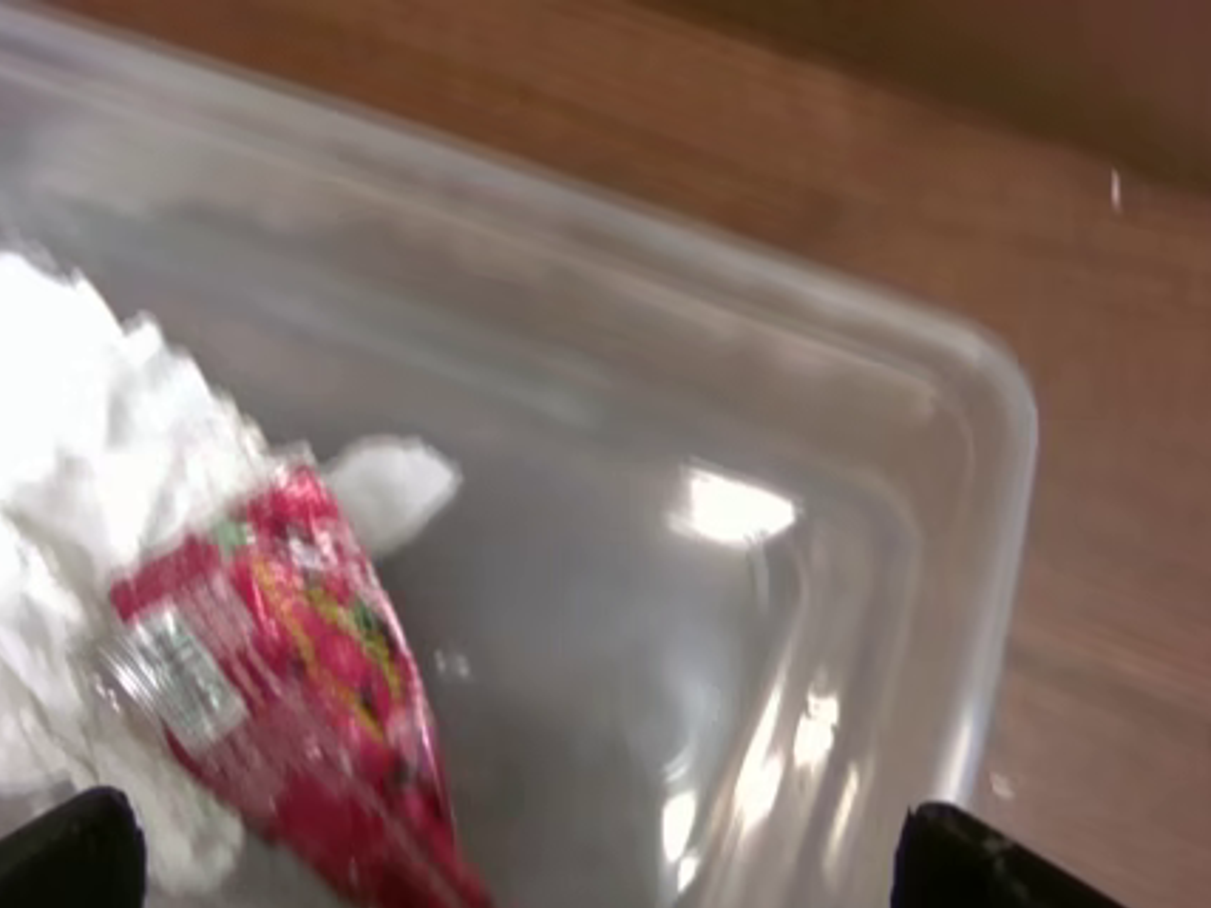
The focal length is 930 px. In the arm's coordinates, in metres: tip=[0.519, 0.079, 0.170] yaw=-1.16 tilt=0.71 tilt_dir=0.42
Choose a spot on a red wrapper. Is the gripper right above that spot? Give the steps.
Red wrapper: at (296, 713)
Where the gripper would land: (521, 788)
Offset right in the image ≈ -0.051 m
Offset up in the image ≈ 0.018 m
Image right, in the arm's axes = (cos(yaw), sin(yaw)) = (cos(-1.16), sin(-1.16)) = (0.399, -0.917)
Image up, in the arm's axes = (-sin(yaw), cos(yaw)) = (0.917, 0.399)
Move = offset right · image right + offset up · image up = -0.051 · (0.399, -0.917) + 0.018 · (0.917, 0.399) = (-0.004, 0.054) m
Goal = tip + move = (0.519, 0.079) + (-0.004, 0.054) = (0.515, 0.133) m
Length of the move = √((-0.004)² + 0.054²) = 0.054 m
Lined up (within 0.02 m)? 0.054 ≥ 0.02, so no
